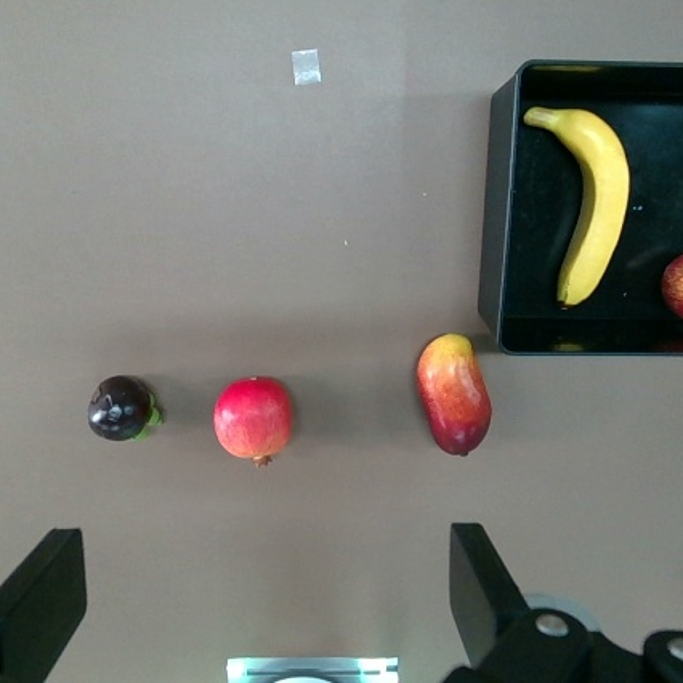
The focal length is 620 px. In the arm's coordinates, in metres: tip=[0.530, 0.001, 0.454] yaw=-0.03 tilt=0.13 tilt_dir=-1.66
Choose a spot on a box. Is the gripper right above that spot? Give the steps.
Box: pixel (505, 202)
Where the gripper would land: (302, 269)
Offset right in the image: about 0.175 m
Offset up in the image: about 0.066 m
Image right, in the arm's axes = (cos(yaw), sin(yaw)) = (cos(-0.03), sin(-0.03)) = (1.000, -0.030)
Image up, in the arm's axes = (-sin(yaw), cos(yaw)) = (0.030, 1.000)
Move = offset right * image right + offset up * image up = 0.175 * (1.000, -0.030) + 0.066 * (0.030, 1.000) = (0.177, 0.061) m
Target = tip + move = (0.530, 0.001) + (0.177, 0.061) = (0.707, 0.062) m
Length of the move = sqrt(0.177^2 + 0.061^2) = 0.187 m
Lined up (within 0.02 m)? 0.187 >= 0.02, so no
